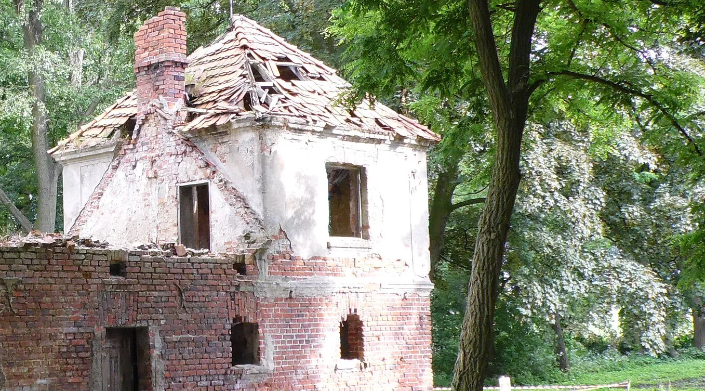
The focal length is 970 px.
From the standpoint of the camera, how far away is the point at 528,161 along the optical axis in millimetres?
22164

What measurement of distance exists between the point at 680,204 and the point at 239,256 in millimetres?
12979

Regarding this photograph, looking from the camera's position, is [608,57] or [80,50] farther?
[80,50]

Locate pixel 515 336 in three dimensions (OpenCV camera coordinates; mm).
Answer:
(4878, 4233, 29373)

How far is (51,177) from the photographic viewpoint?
1211 inches

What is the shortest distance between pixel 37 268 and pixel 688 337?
37757 millimetres

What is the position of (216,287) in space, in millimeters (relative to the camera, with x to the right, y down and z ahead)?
(-2139, 1448, 15280)

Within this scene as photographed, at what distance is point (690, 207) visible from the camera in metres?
13.0

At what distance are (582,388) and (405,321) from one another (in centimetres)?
597

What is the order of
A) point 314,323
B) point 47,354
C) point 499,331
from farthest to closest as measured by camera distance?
point 499,331 > point 314,323 > point 47,354

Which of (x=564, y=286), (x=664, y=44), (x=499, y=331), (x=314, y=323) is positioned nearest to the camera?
(x=314, y=323)

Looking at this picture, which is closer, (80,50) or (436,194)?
(436,194)

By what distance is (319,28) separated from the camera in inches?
916

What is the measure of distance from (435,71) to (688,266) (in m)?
4.24

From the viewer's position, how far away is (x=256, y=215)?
16.1 meters

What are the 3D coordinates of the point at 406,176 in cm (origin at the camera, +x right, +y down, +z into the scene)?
(104, -37, 1877)

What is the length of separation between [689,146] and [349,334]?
744 cm

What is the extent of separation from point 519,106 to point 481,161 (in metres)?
10.2

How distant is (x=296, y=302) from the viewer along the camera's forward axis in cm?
1628

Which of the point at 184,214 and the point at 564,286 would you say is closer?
the point at 184,214

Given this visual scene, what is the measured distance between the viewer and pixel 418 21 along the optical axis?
40.2ft

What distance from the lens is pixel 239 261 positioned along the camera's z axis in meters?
15.8

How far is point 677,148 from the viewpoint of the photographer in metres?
12.8
